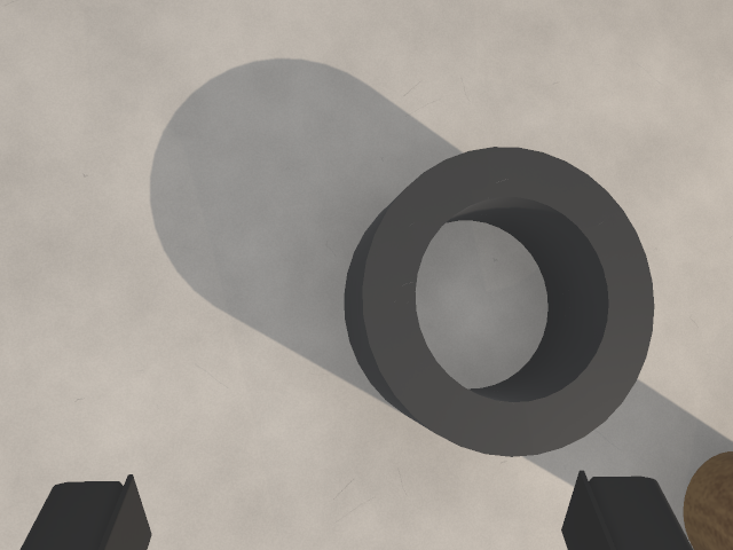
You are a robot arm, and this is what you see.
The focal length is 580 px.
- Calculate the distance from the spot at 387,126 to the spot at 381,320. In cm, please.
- 10.1 cm
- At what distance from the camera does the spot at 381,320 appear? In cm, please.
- 20.4 cm
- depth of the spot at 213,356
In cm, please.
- 23.9 cm
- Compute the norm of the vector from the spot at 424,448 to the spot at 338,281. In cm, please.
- 8.2 cm
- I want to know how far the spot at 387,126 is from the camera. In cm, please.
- 26.2 cm
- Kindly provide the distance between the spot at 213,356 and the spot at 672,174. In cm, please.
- 23.5 cm
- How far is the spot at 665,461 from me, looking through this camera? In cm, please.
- 27.0 cm
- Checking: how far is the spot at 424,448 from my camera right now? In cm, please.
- 25.1 cm
